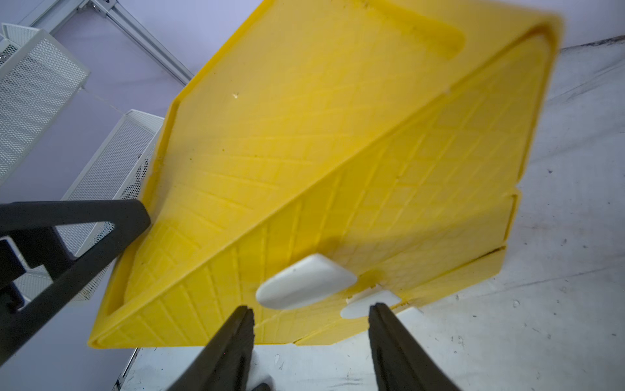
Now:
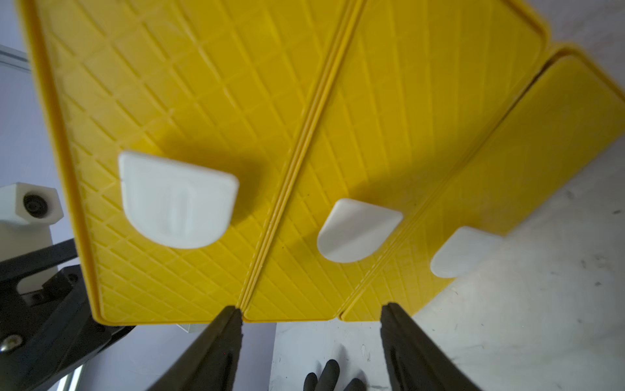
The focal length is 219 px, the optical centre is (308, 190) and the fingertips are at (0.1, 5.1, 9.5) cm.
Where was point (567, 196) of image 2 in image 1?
[455, 297]
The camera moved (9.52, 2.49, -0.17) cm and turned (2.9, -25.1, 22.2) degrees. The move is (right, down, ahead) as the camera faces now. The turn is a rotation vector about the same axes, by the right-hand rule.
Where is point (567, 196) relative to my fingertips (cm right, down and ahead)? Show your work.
In image 1: (455, 297)
Lens distortion: small
Corrected for the turn = (455, 297) rotated by (-2.9, 25.1, -22.2) degrees = (751, 253)
Disparity in x = 751 - 567 = 184 px
Pixels from centre = 751 - 308 = 443 px
Depth = (focal length × move right - pixels from centre × move ahead) / disparity = (219 × 9.52 - 443 × (-0.17)) / 184 = (2084.88 - (-75.31)) / 184 = 2160.19 / 184 = 11.7 cm
Right of the camera = (x - centre x) × depth / focal length = (567 - 308) × 11.7 / 219 = 13.8 cm
Down from the camera = (y - centre y) × depth / focal length = (196 - 190) × 11.7 / 219 = 0.3 cm
From the fingertips = (right, down, depth) - fingertips = (13.8, 0.3, 11.7) - (0.1, 5.1, 9.5) = (13.7, -4.8, 2.2) cm
Between the fingers? no
